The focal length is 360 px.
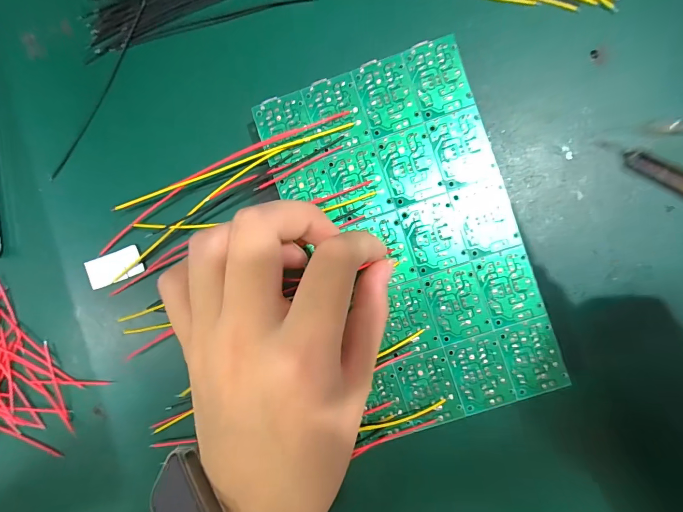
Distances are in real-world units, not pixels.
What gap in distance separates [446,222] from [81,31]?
0.714ft

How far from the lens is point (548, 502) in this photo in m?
0.200

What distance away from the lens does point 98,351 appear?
0.648 feet

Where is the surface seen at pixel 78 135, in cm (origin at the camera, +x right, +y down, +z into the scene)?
(-14.2, -6.6, 19.5)

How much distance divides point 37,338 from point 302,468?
0.174 metres

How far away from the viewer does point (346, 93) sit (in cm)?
17.4

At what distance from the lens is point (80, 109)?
0.636ft

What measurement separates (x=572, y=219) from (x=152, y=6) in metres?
0.244

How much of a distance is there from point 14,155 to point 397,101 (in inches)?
8.12

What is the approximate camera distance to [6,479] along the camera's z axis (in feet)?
0.660

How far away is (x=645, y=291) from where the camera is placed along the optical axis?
18.2 centimetres

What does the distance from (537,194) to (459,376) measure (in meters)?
0.100

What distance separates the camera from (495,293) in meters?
0.172

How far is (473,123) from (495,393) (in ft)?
0.422

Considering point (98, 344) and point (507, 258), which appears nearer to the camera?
point (507, 258)

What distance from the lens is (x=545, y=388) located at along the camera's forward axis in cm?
17.1

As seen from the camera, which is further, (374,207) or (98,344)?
(98,344)

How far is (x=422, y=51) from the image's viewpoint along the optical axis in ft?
0.562

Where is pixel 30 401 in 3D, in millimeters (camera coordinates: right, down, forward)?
(-170, 79, 197)

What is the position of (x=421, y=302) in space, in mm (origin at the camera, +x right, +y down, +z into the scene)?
(39, 22, 174)
